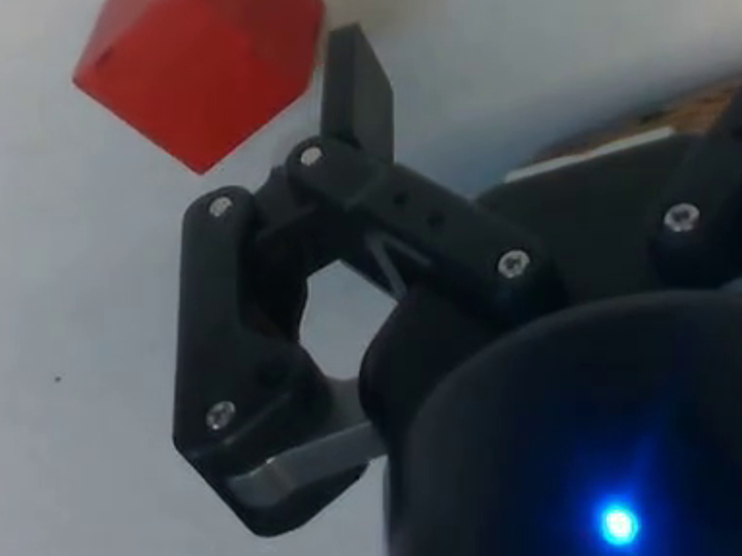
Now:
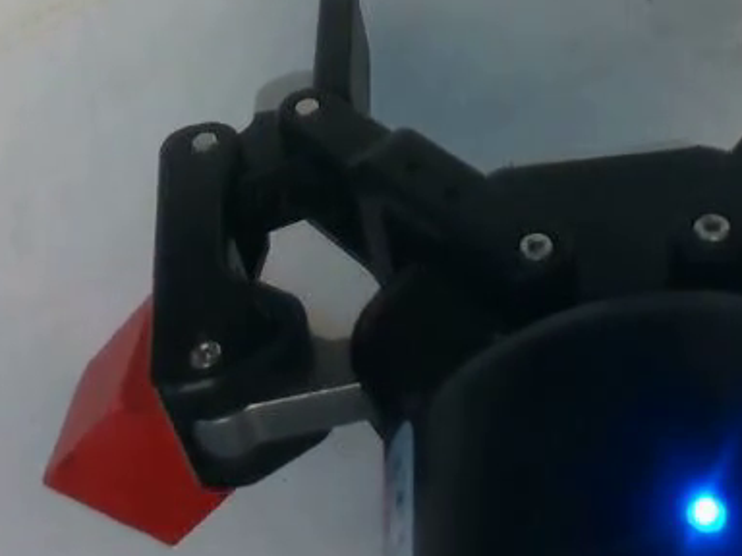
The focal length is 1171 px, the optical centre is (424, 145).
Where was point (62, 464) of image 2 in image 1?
[99, 59]
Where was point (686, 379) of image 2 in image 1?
on the gripper
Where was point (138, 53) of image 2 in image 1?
out of view
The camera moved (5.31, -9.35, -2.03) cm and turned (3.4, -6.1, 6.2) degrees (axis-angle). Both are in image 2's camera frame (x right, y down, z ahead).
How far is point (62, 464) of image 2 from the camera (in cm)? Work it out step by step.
Match in image 1: (99, 59)
Lens distortion: small
Corrected for the turn = (99, 59) rotated by (-3.4, 6.1, -6.2) degrees = (227, 158)
Disparity in y = 158 - 464 = -306 px
Pixels from centre = 158 - 145 = 13 px
Depth = (focal length * move down - pixels from centre * move ahead) / disparity = (1171 * (-9.35) - 13 * (-2.03)) / (-306) = (-10948.85 - (-26.39)) / (-306) = -10922.46 / (-306) = 35.7 cm
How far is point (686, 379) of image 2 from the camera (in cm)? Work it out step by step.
Match in image 1: it moves with the camera, so can't triangulate
Estimated depth ~ 11.3 cm
